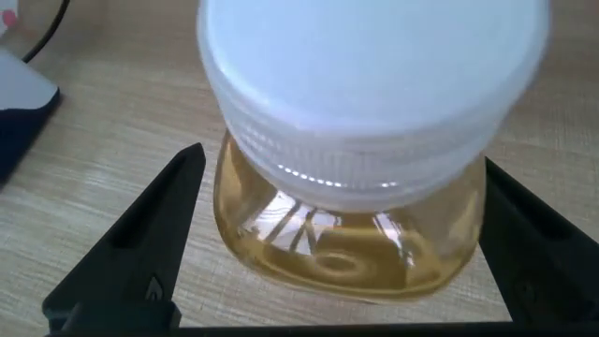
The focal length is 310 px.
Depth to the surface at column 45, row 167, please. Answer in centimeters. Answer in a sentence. The surface at column 45, row 167 sits 22.3 centimeters from the camera.
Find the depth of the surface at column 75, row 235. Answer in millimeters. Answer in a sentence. The surface at column 75, row 235 sits 196 millimeters from the camera.
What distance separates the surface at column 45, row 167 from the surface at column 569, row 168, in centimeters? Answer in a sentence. From the surface at column 45, row 167 to the surface at column 569, row 168 it is 35.9 centimeters.
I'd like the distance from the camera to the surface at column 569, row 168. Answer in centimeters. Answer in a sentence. From the lens, the surface at column 569, row 168 is about 19.0 centimeters away.
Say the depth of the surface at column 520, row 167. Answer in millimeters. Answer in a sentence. Relative to the camera, the surface at column 520, row 167 sits at a depth of 194 millimeters.
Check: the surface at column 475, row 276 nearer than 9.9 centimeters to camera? no
